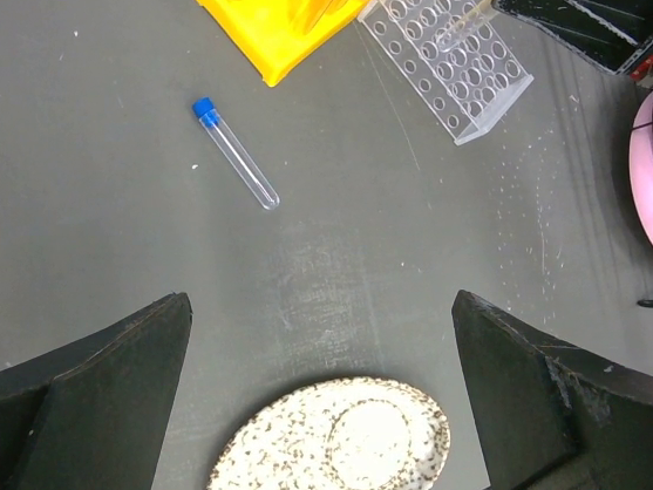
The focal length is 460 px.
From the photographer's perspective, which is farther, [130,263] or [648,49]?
[130,263]

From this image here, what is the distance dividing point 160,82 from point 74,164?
7.6 centimetres

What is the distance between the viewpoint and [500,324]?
0.366 ft

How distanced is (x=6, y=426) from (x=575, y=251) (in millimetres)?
461

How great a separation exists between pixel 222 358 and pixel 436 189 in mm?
212

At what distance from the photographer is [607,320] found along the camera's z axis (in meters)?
0.440

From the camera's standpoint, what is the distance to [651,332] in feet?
1.520

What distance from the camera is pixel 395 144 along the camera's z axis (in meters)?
0.362

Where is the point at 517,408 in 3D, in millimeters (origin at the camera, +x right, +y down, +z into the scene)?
(42, 36, 100)

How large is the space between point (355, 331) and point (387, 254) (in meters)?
0.063

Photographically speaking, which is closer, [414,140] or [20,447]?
[20,447]

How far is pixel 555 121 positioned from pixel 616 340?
21.8 cm

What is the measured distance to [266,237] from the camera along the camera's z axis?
31.4cm

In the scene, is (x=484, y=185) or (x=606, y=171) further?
(x=606, y=171)

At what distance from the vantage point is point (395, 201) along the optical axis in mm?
358

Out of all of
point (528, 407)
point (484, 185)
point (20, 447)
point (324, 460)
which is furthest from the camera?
point (484, 185)

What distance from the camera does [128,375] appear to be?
10.3cm

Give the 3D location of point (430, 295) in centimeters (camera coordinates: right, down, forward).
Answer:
(8.2, 4.0, 36.3)

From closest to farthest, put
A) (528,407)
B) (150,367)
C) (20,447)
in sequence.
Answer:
1. (20,447)
2. (528,407)
3. (150,367)

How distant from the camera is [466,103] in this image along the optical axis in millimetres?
352

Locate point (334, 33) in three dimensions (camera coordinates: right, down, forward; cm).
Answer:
(0.6, -16.0, 34.6)

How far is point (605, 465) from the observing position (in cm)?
6.9

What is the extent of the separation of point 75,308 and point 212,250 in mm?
88
